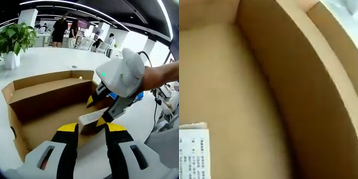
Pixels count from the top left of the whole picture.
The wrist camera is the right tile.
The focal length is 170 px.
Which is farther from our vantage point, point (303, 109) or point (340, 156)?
point (303, 109)

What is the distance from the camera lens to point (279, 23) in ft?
0.535

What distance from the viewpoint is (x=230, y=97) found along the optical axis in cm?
18.1

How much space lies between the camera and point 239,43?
0.742 feet

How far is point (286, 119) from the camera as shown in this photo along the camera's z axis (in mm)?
181

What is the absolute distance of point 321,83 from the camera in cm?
13.4

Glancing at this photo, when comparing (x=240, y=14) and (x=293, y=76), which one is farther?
(x=240, y=14)

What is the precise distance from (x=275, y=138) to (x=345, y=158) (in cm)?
8.2

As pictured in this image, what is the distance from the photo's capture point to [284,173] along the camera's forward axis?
0.530ft

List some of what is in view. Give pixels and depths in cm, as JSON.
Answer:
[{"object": "shoe box", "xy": [213, 76], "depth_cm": 18.7}]

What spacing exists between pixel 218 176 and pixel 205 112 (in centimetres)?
6.6

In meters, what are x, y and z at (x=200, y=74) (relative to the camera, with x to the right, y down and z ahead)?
(-0.076, -0.018, 0.183)

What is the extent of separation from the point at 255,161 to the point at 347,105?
0.100 m

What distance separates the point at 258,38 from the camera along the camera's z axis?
0.205m

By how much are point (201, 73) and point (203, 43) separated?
0.049 meters

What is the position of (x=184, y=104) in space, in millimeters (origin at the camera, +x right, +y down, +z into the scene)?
(-85, 14, 160)

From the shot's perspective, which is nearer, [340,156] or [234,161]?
[340,156]

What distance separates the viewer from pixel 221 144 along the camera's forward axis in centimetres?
15.3
